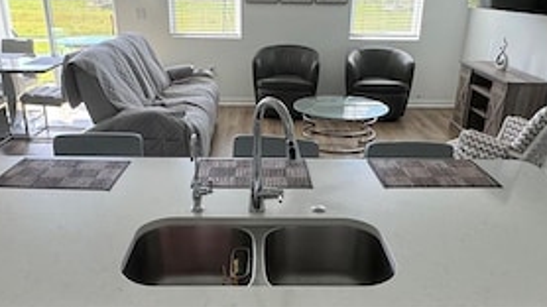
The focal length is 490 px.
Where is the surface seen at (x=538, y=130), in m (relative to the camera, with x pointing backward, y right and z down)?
(-2.93, 1.56, -0.12)

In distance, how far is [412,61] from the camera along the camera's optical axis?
574 centimetres

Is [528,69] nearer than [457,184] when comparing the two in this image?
No

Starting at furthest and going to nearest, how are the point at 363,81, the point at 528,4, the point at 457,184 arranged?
1. the point at 363,81
2. the point at 528,4
3. the point at 457,184

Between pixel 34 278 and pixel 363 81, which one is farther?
pixel 363 81

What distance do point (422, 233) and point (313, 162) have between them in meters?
0.62

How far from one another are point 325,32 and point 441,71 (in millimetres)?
1558

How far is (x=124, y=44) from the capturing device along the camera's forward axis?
14.8 feet

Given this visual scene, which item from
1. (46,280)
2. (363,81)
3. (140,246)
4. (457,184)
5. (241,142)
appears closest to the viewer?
(46,280)

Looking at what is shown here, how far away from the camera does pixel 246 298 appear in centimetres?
106

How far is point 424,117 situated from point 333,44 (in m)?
1.41

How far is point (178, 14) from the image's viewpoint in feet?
19.9

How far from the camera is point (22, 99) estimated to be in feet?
15.7

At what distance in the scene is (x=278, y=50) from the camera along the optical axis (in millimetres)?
5920

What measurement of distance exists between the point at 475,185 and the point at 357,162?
43 cm

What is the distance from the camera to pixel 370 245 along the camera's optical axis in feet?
4.83

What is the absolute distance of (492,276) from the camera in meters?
1.15

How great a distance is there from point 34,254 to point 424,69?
18.9ft

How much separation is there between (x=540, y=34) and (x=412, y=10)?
1.94 m

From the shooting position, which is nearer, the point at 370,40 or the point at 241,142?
the point at 241,142

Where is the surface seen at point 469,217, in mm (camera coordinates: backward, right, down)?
(-1458, 583, 195)

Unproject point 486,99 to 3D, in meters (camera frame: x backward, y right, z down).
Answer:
(-4.78, 2.05, -0.50)

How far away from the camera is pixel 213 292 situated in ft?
3.54
